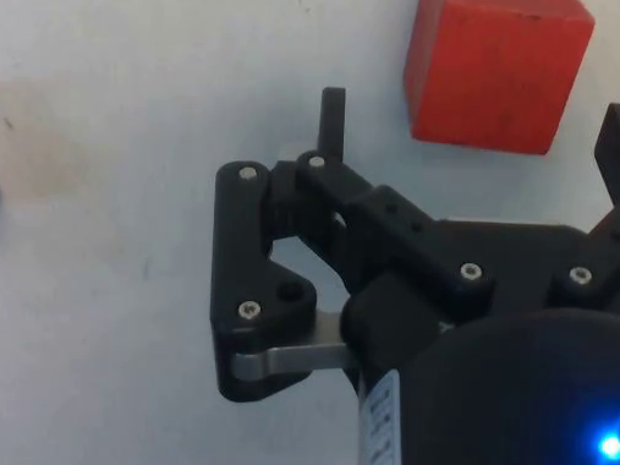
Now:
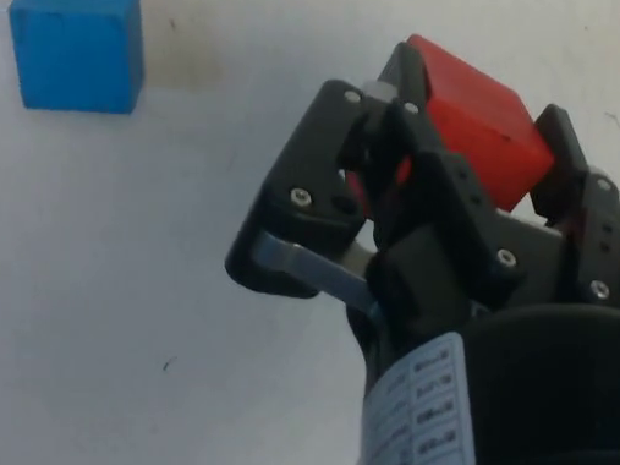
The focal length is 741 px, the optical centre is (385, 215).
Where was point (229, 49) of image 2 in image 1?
[91, 138]
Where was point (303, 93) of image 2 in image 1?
[207, 172]
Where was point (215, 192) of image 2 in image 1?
[143, 306]
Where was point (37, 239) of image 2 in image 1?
out of view
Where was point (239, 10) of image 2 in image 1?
[83, 88]
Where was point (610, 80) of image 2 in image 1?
out of view
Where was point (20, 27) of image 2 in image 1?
out of view
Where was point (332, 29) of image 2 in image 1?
[214, 86]
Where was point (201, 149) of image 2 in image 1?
[105, 262]
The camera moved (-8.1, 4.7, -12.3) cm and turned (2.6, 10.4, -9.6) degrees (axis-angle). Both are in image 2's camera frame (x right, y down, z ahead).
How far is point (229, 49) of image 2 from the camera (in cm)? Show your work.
In image 1: (91, 138)
Lens distortion: small
Without the rotation = (91, 138) rotated by (-2.6, -10.4, 9.6) degrees = (-59, 102)
Parallax in x = -59 - 229 = -288 px
Pixels from centre = -59 - 385 = -444 px
Depth = (focal length · move right - pixels from centre · move ahead) / parallax = (741 · (-8.1) - (-444) · (-12.3)) / (-288) = (-6002.1 - 5461.2) / (-288) = -11463.3 / (-288) = 39.8 cm
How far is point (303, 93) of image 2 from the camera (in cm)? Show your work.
In image 1: (207, 172)
Lens distortion: small
Without the rotation = (207, 172) rotated by (-2.6, -10.4, 9.6) degrees = (66, 161)
Parallax in x = 66 - 303 = -237 px
Pixels from centre = 66 - 385 = -319 px
Depth = (focal length · move right - pixels from centre · move ahead) / parallax = (741 · (-8.1) - (-319) · (-12.3)) / (-237) = (-6002.1 - 3923.7) / (-237) = -9925.8 / (-237) = 41.9 cm
